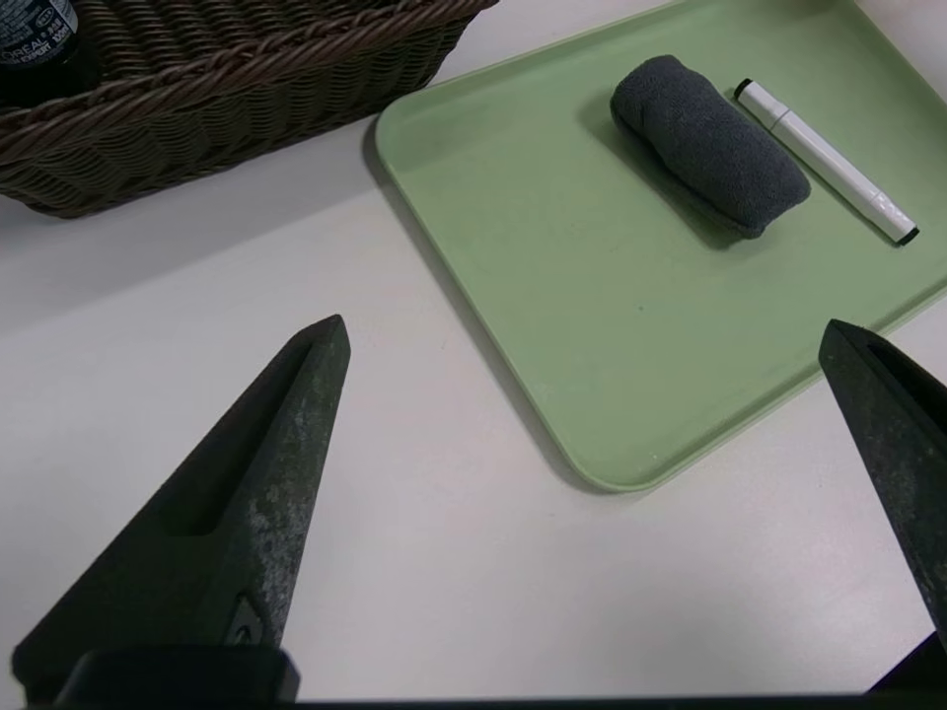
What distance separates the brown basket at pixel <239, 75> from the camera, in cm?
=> 27cm
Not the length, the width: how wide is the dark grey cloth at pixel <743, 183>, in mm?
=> 53mm
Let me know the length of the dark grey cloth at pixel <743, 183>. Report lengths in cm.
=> 12cm
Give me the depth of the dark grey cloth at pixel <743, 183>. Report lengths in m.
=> 0.36m
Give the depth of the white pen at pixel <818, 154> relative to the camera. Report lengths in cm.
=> 41cm
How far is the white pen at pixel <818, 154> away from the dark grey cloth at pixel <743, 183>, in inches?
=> 4in
